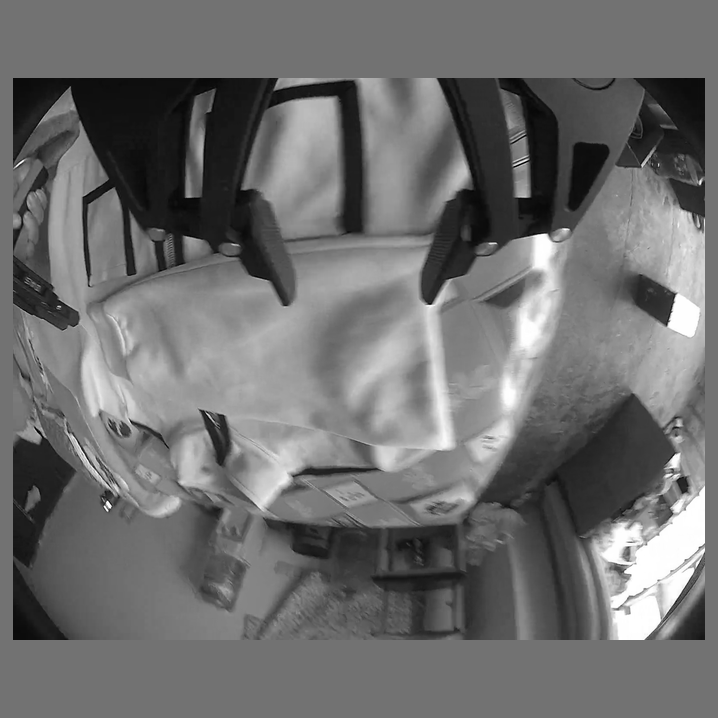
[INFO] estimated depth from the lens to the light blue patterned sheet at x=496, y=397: 9.4 inches
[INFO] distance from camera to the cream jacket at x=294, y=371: 8.8 inches
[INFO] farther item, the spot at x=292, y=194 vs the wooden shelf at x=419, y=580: the wooden shelf at x=419, y=580
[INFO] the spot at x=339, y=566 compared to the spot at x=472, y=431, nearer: the spot at x=472, y=431
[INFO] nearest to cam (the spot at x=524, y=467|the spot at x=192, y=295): the spot at x=192, y=295
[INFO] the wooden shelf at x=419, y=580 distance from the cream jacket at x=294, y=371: 46.2 inches
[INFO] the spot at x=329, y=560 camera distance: 55.9 inches
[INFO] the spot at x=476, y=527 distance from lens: 43.8 inches
